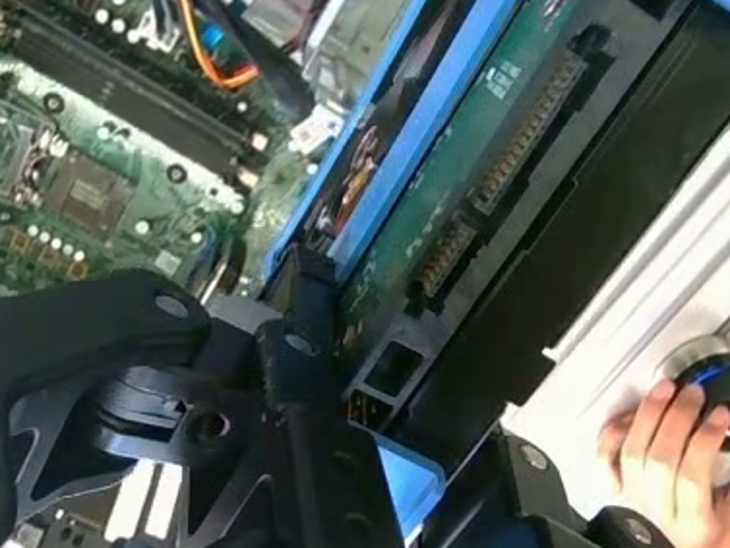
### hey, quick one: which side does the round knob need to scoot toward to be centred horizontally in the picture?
left

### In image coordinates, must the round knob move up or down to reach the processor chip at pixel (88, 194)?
up

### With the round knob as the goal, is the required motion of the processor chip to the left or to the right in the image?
right

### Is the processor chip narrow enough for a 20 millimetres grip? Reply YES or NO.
NO

